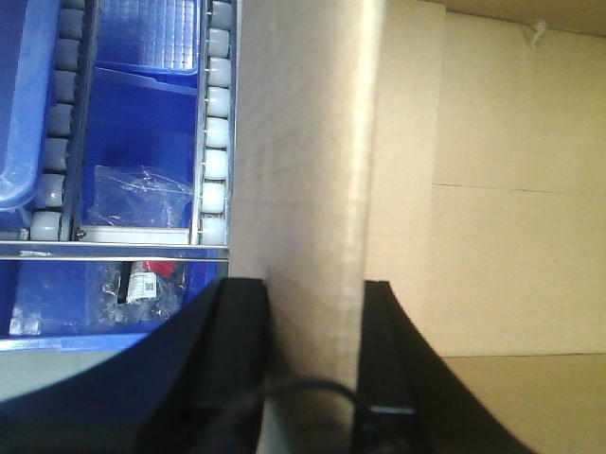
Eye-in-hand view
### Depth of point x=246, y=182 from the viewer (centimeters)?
That's 15.4 cm.

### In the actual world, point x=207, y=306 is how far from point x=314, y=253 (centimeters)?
Just about 2.8 cm.

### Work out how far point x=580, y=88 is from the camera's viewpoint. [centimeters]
Somewhere near 38.1 cm.

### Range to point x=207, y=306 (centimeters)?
Roughly 9.9 cm from the viewpoint.

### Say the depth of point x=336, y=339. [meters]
0.079 m.

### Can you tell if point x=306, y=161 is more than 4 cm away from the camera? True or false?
true

